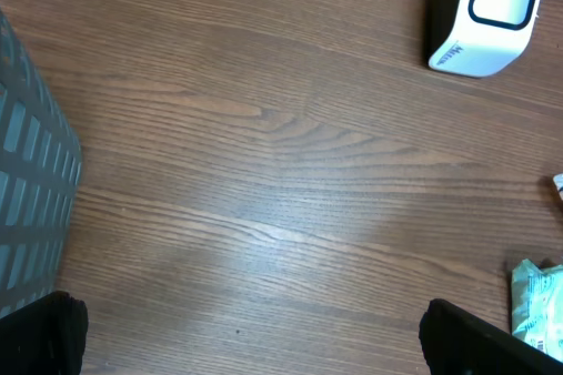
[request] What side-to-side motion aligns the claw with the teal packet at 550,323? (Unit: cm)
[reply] right 32.0cm
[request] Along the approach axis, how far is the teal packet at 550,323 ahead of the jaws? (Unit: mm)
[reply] ~207mm
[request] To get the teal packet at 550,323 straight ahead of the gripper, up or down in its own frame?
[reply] down
